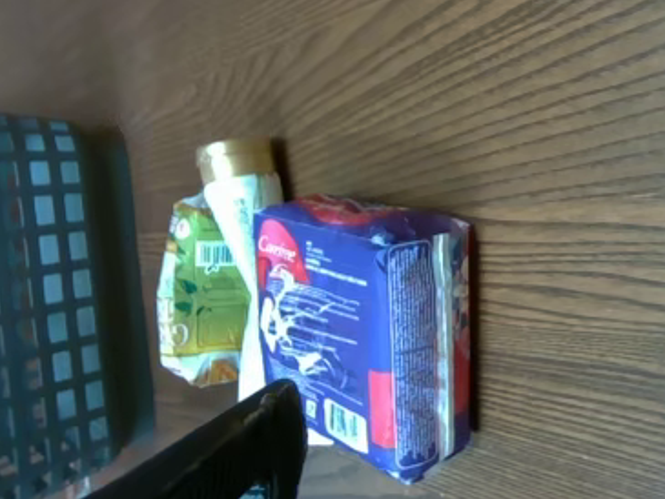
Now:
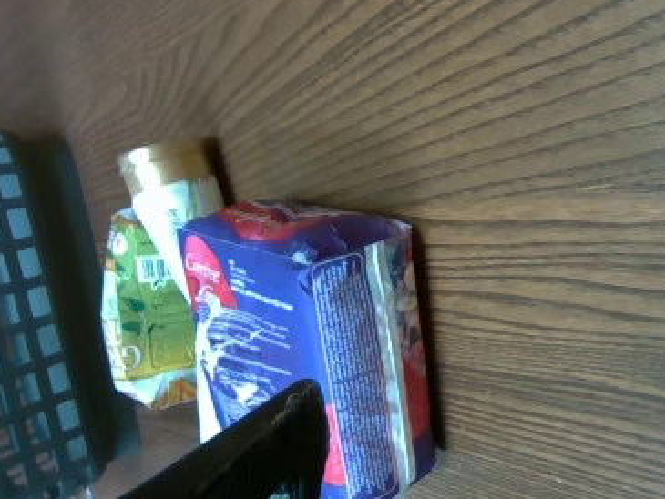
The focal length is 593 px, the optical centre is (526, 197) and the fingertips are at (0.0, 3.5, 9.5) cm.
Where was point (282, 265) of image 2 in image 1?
[361, 245]
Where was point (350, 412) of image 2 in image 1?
[406, 381]
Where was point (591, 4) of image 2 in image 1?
[650, 44]
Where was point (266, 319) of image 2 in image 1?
[338, 294]
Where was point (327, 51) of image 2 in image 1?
[404, 68]
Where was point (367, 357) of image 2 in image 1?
[425, 334]
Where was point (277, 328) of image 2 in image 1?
[349, 302]
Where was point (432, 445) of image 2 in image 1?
[468, 424]
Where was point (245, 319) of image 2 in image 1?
[315, 294]
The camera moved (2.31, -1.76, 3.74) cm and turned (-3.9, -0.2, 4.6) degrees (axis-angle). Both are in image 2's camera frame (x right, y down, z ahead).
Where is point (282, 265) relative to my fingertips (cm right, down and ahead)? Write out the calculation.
Same point in image 1: (361, 245)
Lens distortion: small
Without the rotation = (361, 245) rotated by (3.9, 0.2, -4.6) degrees = (367, 217)
Parallax in x = 367 - 282 = 85 px
Pixels from centre = 367 - 526 = -159 px
Depth = (focal length * move right - pixels from centre * move ahead) / parallax = (593 * 2.31 - (-159) * 3.74) / 85 = (1369.83 - (-594.66)) / 85 = 1964.49 / 85 = 23.1 cm
Right of the camera = (x - centre x) * depth / focal length = (282 - 526) * 23.1 / 593 = -9.5 cm
Down from the camera = (y - centre y) * depth / focal length = (265 - 197) * 23.1 / 593 = 2.6 cm
Offset = (right, down, depth) - fingertips = (-9.5, 2.6, 23.1) - (0.0, 3.5, 9.5) = (-9.5, -0.9, 13.6) cm
Between the fingers? no
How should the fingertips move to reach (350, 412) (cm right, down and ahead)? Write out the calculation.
Same point in image 1: (406, 381)
Lens distortion: small
Without the rotation = (406, 381) rotated by (3.9, 0.2, -4.6) degrees = (424, 346)
Parallax in x = 424 - 350 = 74 px
Pixels from centre = 424 - 526 = -102 px
Depth = (focal length * move right - pixels from centre * move ahead) / parallax = (593 * 2.31 - (-102) * 3.74) / 74 = (1369.83 - (-381.48)) / 74 = 1751.31 / 74 = 23.7 cm
Right of the camera = (x - centre x) * depth / focal length = (350 - 526) * 23.7 / 593 = -7.0 cm
Down from the camera = (y - centre y) * depth / focal length = (412 - 197) * 23.7 / 593 = 8.6 cm
Offset = (right, down, depth) - fingertips = (-7.0, 8.6, 23.7) - (0.0, 3.5, 9.5) = (-7.0, 5.1, 14.2) cm
Between the fingers? no
